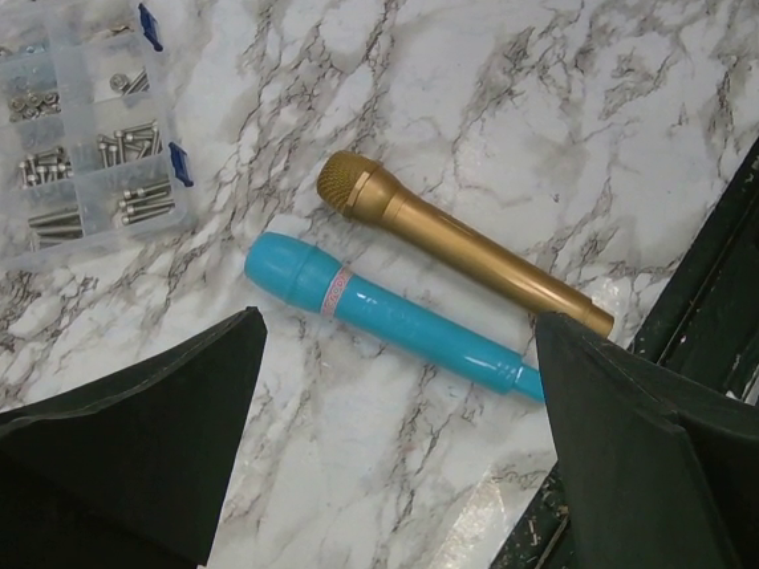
* **the gold microphone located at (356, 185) ahead of fingertips along the gripper's pointing direction (cm):** 19
* **the gold microphone L-R distance from jaws (cm; positive means right):** -4
